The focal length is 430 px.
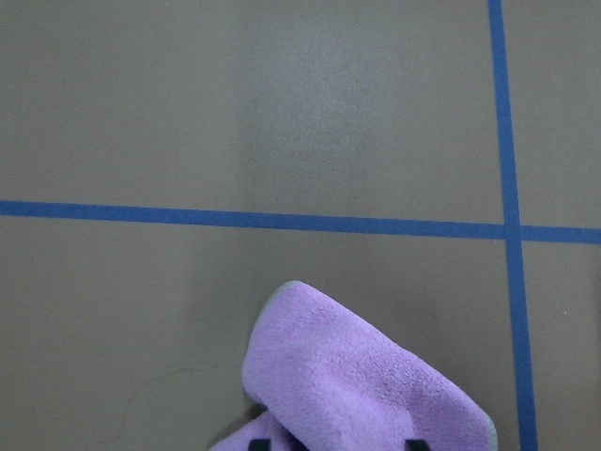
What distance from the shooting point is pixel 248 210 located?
0.276m

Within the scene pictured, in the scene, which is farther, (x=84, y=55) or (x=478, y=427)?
(x=84, y=55)

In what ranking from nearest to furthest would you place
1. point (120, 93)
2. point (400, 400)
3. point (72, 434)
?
point (400, 400) → point (72, 434) → point (120, 93)

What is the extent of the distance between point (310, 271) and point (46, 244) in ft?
0.544

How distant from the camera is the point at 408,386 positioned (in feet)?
0.730

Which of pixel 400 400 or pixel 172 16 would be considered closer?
pixel 400 400

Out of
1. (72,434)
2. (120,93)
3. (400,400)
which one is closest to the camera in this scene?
(400,400)

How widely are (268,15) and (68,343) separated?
0.840 ft

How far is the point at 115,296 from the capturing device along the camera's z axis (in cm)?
26.3

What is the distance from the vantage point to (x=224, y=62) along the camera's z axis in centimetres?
30.5

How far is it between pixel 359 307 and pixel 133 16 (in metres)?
0.261

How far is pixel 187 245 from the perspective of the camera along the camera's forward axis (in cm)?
27.0

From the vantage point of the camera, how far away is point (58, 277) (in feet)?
0.872

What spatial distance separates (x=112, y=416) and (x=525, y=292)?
252 mm

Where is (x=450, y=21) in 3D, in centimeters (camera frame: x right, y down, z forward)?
(10.7, -14.6, 31.2)

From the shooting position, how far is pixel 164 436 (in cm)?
24.2

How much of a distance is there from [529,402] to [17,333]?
0.300 metres

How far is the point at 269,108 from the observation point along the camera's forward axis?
11.61 inches

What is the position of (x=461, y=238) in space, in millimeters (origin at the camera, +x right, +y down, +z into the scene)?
(99, 9, 270)

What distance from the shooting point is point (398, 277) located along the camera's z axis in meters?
0.264

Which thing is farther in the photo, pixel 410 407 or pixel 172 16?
pixel 172 16

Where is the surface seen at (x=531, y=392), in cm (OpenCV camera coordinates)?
(13.1, 9.6, 24.6)

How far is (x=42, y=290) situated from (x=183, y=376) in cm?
10.2
